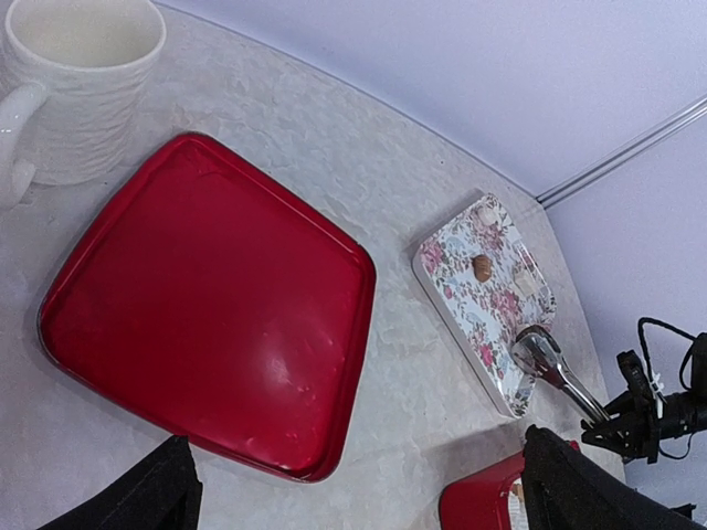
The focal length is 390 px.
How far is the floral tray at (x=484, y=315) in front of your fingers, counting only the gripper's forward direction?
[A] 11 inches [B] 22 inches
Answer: A
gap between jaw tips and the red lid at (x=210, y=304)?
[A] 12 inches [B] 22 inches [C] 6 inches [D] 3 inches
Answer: C
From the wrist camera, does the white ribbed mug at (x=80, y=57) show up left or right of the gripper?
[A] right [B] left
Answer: B
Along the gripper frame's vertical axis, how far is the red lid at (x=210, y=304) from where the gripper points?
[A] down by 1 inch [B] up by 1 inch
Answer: A
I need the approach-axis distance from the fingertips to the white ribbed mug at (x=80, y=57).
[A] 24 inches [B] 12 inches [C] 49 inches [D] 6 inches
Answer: D
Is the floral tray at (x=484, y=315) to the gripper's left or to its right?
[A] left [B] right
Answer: B
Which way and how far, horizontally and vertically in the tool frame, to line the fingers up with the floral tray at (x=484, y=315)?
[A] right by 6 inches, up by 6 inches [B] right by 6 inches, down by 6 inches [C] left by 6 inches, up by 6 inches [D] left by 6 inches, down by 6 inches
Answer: B
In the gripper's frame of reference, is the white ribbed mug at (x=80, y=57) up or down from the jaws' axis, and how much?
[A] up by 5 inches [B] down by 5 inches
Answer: A
